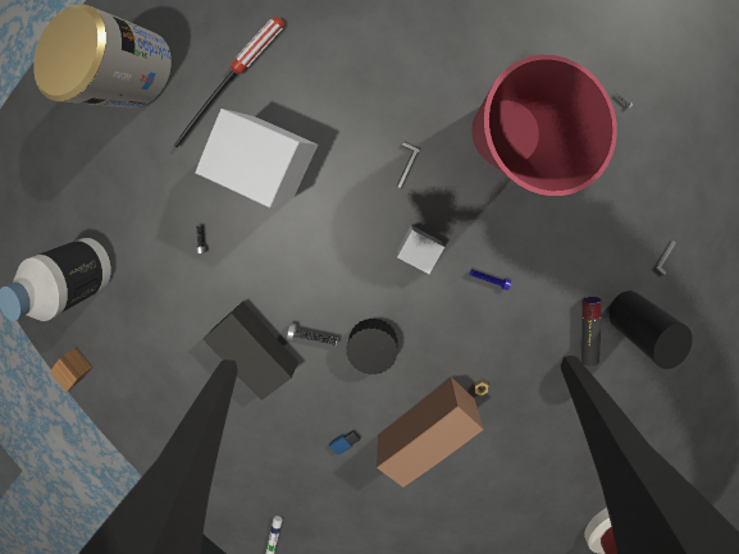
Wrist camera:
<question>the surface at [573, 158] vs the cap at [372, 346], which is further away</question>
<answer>the cap at [372, 346]</answer>
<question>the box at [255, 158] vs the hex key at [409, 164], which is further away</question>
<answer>the hex key</answer>
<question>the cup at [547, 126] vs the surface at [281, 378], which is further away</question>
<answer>the surface at [281, 378]</answer>
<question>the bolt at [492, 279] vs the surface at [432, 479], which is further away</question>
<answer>the surface at [432, 479]</answer>
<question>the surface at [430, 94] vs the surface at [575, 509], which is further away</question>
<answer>the surface at [575, 509]</answer>
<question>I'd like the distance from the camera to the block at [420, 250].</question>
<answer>0.346 m</answer>
